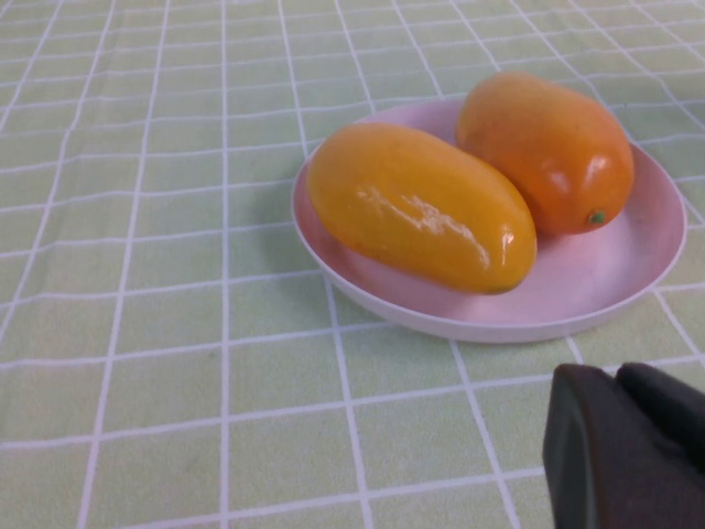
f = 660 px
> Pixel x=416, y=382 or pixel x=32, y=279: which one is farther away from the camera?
pixel x=32, y=279
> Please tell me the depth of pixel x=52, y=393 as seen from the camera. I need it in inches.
about 10.5 inches
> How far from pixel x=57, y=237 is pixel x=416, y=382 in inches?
about 7.9 inches
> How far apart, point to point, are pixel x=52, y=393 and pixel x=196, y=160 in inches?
about 6.7 inches
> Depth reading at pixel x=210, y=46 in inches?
about 19.9 inches
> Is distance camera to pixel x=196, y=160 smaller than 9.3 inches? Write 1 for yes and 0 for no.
0
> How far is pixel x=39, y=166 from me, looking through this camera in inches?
about 15.3 inches
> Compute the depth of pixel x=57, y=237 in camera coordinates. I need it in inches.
about 13.4 inches
